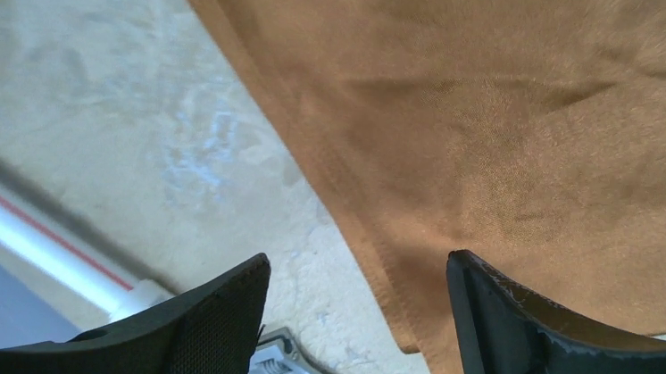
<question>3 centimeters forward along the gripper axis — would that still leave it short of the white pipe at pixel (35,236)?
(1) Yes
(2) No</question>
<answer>(1) Yes</answer>
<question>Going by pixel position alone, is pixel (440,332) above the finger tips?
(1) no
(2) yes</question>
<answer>(1) no</answer>
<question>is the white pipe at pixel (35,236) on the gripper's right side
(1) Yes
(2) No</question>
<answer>(2) No</answer>
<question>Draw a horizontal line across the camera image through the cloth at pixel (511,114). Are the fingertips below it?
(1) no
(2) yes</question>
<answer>(2) yes</answer>
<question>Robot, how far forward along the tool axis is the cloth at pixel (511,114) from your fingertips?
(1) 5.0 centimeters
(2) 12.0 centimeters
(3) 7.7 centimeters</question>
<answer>(1) 5.0 centimeters</answer>
